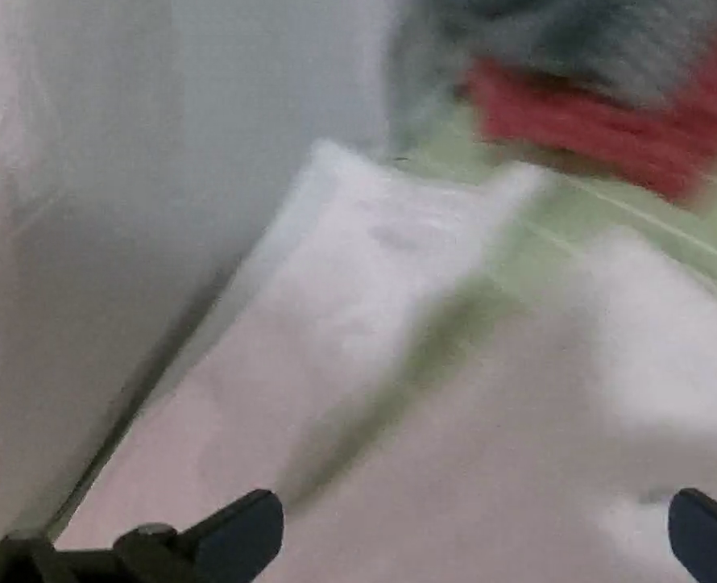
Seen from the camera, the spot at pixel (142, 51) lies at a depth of thirty-nine centimetres.
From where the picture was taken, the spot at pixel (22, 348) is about forty-nine centimetres away.
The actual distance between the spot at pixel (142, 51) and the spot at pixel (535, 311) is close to thirty-three centimetres.
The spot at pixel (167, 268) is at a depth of forty-seven centimetres.
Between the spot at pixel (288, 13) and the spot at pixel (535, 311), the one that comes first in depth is the spot at pixel (535, 311).
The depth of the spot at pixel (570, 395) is twenty-seven centimetres.
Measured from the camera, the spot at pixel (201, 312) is fifty centimetres away.
